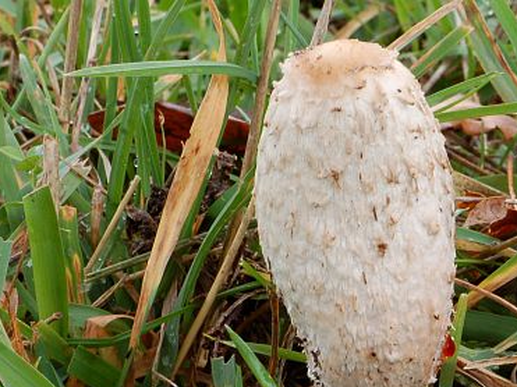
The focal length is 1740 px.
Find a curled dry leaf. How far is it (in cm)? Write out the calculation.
Pixel: (181, 125)
Edges: (88, 116), (247, 135)
Apparent span = sqrt((247 - 88)**2 + (135 - 116)**2) = 160 px
Actual span ~ 5.4 cm
Depth = focal length * actual span / apparent span = 1740 * 5.4 / 160 = 58.7 cm
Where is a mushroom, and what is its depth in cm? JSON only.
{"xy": [358, 224], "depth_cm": 41.3}
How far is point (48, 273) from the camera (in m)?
0.48
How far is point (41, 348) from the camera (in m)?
0.49
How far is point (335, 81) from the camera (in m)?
0.41
